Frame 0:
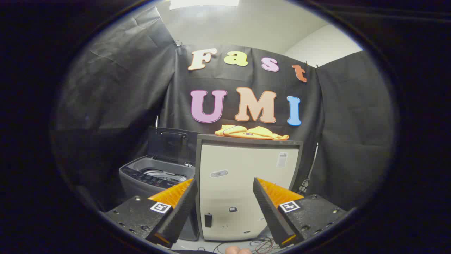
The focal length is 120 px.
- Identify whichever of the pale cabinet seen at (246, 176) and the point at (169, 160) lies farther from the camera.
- the point at (169, 160)
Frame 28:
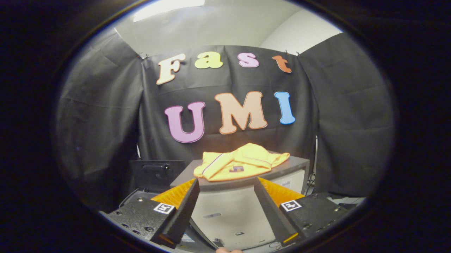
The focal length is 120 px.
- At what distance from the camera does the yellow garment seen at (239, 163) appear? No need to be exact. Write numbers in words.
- thirty-two centimetres
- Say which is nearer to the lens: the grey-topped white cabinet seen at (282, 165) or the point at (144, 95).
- the grey-topped white cabinet seen at (282, 165)
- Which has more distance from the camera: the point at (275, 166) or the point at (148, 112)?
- the point at (148, 112)
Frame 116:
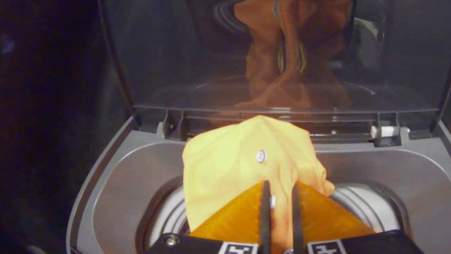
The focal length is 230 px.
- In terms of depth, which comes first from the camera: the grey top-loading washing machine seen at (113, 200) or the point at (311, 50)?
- the point at (311, 50)
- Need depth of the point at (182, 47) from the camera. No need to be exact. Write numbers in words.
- twenty centimetres
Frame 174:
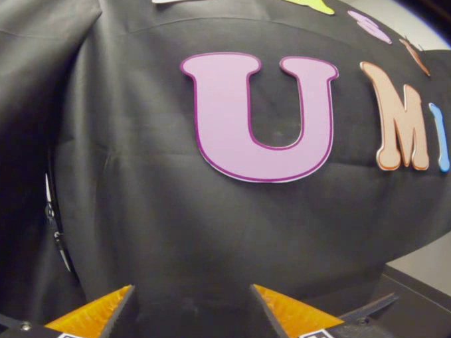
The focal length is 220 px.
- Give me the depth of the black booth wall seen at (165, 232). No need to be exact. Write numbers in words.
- thirty-nine centimetres
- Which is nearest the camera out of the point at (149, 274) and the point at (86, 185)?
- the point at (86, 185)
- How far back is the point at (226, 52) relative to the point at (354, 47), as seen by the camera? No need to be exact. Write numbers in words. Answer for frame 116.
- four centimetres
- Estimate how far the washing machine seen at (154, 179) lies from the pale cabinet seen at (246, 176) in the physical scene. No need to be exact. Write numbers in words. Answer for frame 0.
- thirty-nine centimetres
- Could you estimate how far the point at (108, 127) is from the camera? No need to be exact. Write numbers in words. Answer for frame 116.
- thirty-five centimetres
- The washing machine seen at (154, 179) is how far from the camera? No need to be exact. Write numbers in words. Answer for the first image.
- thirty-nine centimetres
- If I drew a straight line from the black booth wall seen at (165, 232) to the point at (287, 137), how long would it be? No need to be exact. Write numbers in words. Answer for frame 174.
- thirty-two centimetres
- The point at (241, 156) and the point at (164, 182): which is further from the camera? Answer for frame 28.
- the point at (164, 182)
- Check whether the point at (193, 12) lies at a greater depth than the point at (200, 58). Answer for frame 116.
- no
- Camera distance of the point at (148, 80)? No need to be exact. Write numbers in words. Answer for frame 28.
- seventy-two centimetres
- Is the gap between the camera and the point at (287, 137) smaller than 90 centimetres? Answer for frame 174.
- yes
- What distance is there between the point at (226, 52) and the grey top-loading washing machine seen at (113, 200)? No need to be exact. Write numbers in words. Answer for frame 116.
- twenty-two centimetres
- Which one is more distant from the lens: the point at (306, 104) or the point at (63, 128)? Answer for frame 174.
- the point at (306, 104)
